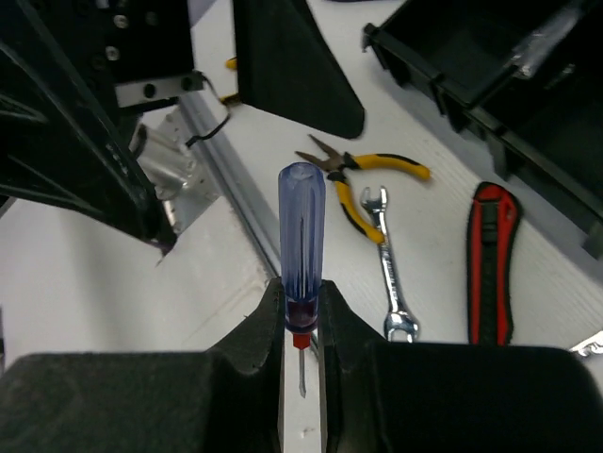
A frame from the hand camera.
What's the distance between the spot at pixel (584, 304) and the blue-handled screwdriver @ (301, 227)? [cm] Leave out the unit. 25.9
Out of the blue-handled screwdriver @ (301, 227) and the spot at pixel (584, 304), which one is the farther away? spot at pixel (584, 304)
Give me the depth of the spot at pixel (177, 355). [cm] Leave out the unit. 3.4
